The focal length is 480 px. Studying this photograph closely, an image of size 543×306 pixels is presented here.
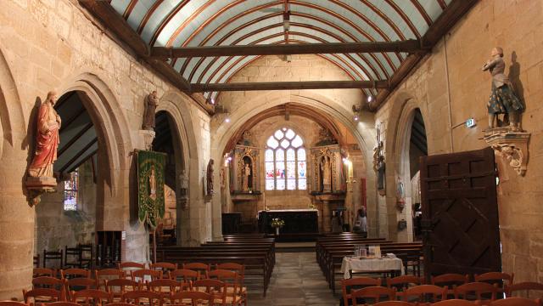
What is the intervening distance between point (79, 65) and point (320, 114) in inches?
616

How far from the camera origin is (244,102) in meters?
16.3

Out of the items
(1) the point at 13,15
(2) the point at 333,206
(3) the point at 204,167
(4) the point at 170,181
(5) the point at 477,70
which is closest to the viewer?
(1) the point at 13,15

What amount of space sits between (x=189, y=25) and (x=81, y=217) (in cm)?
727

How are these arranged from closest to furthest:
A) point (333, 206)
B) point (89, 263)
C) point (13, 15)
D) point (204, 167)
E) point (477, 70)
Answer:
point (13, 15) → point (477, 70) → point (89, 263) → point (204, 167) → point (333, 206)

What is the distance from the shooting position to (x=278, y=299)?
27.4 ft

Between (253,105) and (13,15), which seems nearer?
(13,15)

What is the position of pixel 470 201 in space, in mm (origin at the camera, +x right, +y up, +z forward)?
(3018, -727, 7266)

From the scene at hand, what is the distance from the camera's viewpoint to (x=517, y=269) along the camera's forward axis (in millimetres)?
6195

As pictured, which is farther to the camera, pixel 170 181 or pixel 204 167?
pixel 170 181

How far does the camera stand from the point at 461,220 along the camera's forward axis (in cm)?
745

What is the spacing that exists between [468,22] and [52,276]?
709cm

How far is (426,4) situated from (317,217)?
43.5 feet

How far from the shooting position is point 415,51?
941cm

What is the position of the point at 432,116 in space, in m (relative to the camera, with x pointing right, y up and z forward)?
(3.21, 0.72, 9.55)

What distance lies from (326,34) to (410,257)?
6.80 meters

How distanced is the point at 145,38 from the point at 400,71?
584 cm

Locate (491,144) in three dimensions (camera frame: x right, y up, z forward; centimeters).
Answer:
(275, 11, 597)

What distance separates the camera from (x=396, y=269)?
26.1ft

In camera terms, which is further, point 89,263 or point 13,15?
point 89,263

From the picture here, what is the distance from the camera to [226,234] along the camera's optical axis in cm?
2014

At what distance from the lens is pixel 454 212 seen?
7.66m

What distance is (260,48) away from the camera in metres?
9.52
